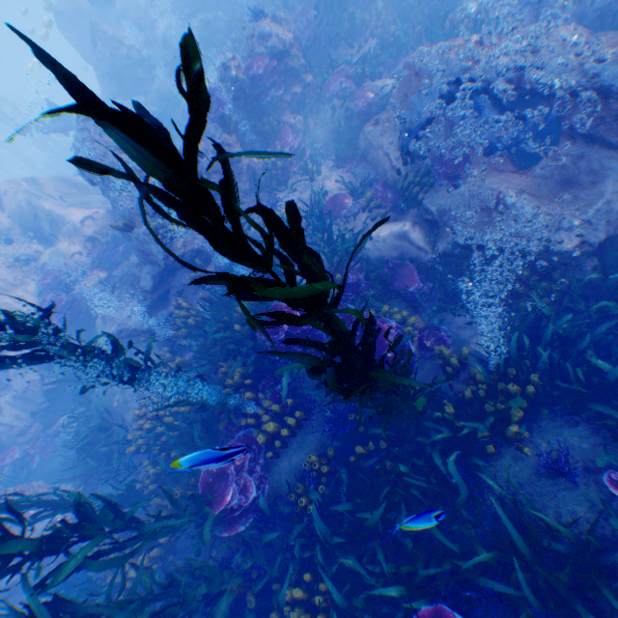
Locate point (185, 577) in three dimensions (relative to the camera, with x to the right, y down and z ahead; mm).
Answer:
(-2008, 4386, 5039)

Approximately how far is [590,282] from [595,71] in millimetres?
3547

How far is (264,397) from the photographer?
22.1 feet

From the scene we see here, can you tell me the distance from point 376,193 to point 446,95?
3103 mm

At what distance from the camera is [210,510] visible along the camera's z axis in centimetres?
575

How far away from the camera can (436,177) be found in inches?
293

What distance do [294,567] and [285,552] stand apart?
26 cm

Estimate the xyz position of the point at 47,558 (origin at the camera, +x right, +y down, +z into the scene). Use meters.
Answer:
(-6.91, 6.61, 8.18)

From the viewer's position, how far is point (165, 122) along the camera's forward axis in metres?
17.8

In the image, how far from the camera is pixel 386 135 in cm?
834

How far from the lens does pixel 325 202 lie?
884cm

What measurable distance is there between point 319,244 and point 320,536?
6896 millimetres

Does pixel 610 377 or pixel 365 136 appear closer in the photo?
pixel 610 377

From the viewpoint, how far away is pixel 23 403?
1143 cm

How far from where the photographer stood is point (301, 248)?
6.32 ft

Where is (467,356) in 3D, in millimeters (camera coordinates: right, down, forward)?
(3255, 979, 6332)

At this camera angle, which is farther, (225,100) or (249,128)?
(249,128)

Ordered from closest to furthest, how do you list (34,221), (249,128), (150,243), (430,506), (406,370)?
(406,370)
(430,506)
(150,243)
(249,128)
(34,221)

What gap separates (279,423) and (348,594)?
2866mm

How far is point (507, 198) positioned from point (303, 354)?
18.7ft

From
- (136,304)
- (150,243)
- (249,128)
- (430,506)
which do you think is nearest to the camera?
(430,506)

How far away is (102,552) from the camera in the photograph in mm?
4281

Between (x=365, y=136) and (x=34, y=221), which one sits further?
(x=34, y=221)
